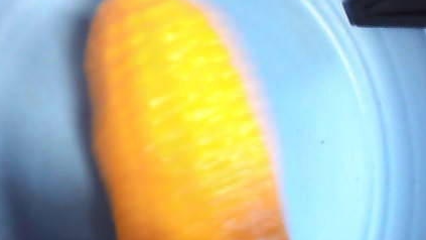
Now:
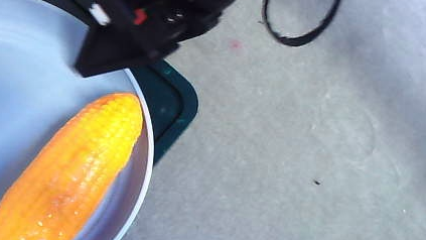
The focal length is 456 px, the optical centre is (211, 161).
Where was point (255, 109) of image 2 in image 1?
hidden
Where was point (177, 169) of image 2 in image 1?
hidden
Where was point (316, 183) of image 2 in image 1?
hidden
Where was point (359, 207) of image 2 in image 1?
out of view
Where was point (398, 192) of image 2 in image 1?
out of view
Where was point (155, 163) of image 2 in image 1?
hidden
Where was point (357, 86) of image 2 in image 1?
out of view
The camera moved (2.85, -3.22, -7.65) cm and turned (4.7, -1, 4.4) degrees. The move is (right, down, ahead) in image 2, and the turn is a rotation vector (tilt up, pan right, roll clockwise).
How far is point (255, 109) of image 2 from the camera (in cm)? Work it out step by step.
Match in image 1: hidden, so can't triangulate
Depth by eye ≈ 37.8 cm
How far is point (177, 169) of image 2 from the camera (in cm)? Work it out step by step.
Match in image 1: hidden, so can't triangulate
Depth by eye ≈ 33.9 cm
